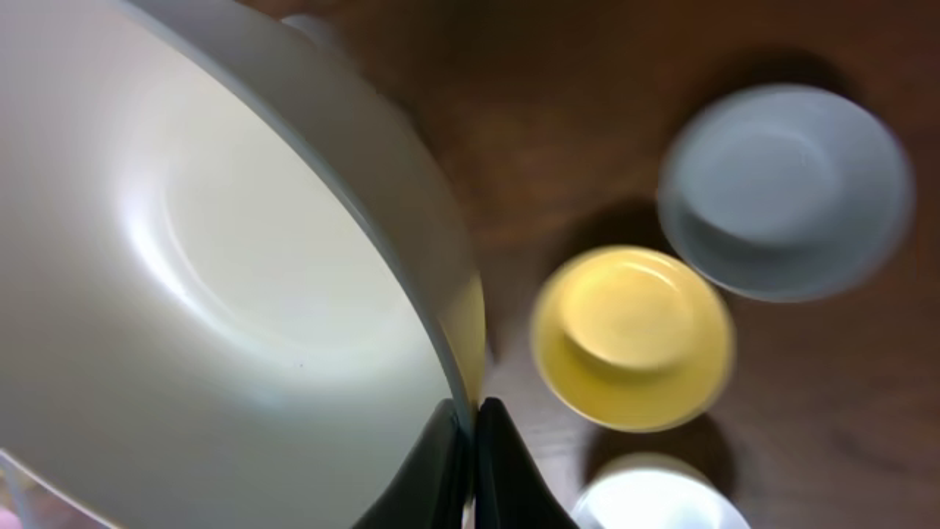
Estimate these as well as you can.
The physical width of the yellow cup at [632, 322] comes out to 0.125 m.
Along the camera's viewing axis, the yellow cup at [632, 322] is 0.343 m out.
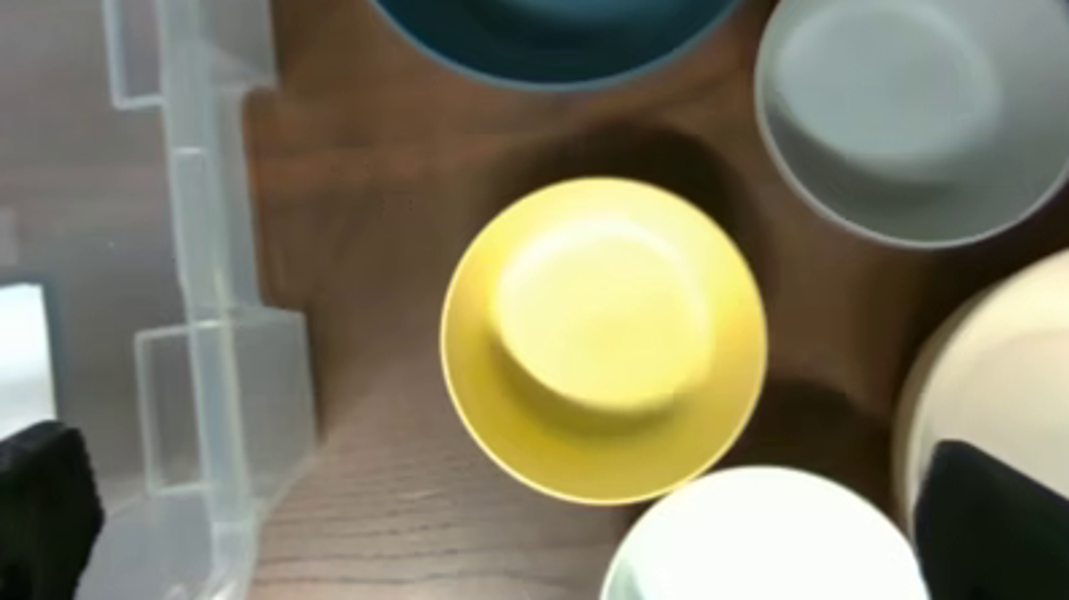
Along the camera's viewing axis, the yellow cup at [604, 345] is 0.366 m out.
